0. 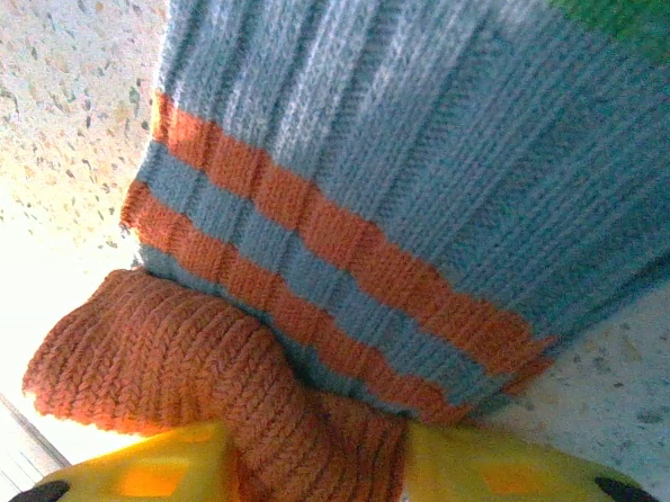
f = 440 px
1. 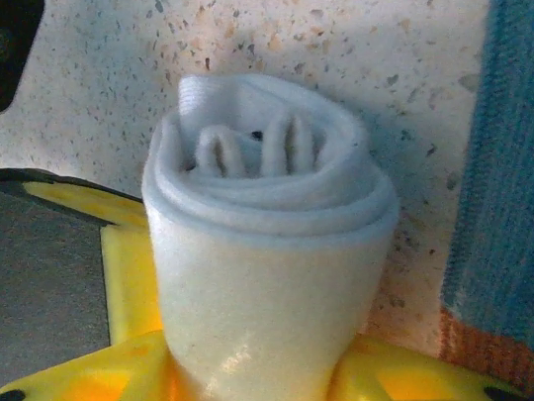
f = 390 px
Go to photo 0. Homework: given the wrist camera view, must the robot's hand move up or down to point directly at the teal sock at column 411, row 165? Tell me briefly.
Up from the camera's view.

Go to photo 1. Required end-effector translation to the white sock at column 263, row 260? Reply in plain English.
2 mm right, 37 mm up and 16 mm back to reach the white sock at column 263, row 260.

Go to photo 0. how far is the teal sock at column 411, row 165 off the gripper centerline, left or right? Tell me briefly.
Roughly 11 mm right.

